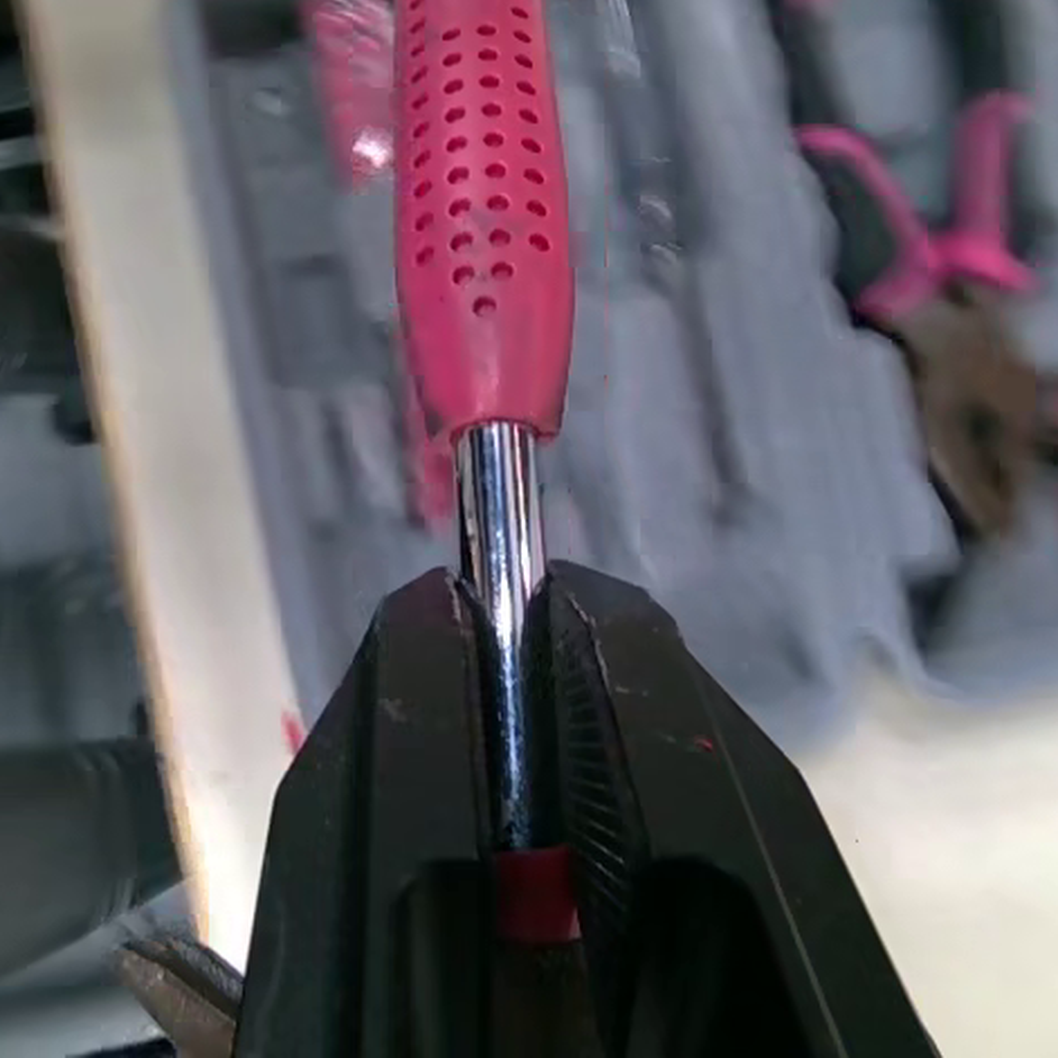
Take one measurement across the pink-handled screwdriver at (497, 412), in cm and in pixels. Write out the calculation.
Real size: about 1.6 cm
Edges: (425, 416), (562, 409)
Size in the image = sqrt((562 - 425)^2 + (416 - 409)^2) = 137 px
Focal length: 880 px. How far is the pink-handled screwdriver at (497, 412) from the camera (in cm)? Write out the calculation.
Depth = focal length * real size / size in the image = 880 * 1.6 / 137 = 10.3 cm
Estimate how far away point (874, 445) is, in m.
0.196
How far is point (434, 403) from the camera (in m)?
0.103
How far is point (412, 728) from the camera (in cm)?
6.6
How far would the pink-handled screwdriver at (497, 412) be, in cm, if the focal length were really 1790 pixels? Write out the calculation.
Depth = focal length * real size / size in the image = 1790 * 1.6 / 137 = 20.9 cm
